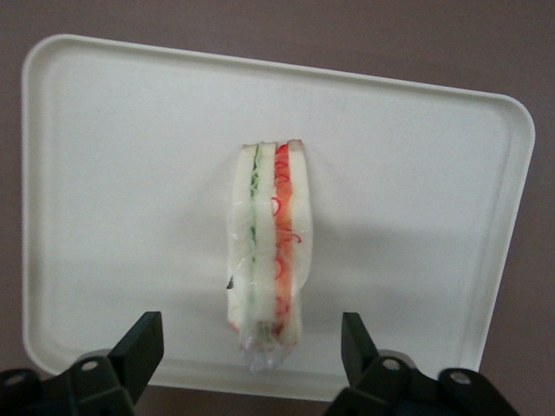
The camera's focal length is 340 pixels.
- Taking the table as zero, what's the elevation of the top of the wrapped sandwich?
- Its top is 73 mm up.
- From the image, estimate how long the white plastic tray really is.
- Estimated 387 mm.
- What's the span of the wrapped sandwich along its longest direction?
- Roughly 156 mm at its longest.
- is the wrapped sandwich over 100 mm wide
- no
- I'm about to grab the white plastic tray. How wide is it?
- 272 mm or so.
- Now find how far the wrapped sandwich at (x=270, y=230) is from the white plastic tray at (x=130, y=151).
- approx 131 mm
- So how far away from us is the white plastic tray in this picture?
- 255 mm or so.
